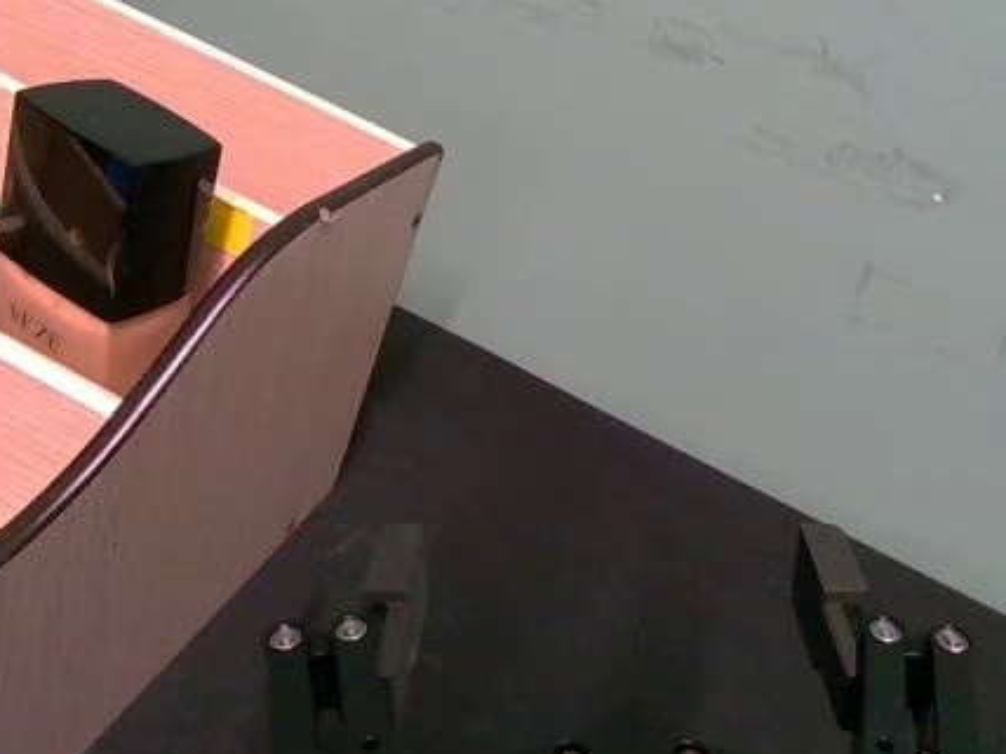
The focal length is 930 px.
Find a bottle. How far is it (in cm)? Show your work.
Location: (111, 177)
Edges: (1, 213), (195, 252)
Apparent size = sqrt((195 - 1)^2 + (252 - 213)^2) = 198 px
Real size ≈ 4.1 cm
Distance from the camera = focal length * real size / apparent size = 930 * 4.1 / 198 = 19.3 cm
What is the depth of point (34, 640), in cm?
17.5
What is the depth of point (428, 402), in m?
0.380
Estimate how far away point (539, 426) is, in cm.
38.9
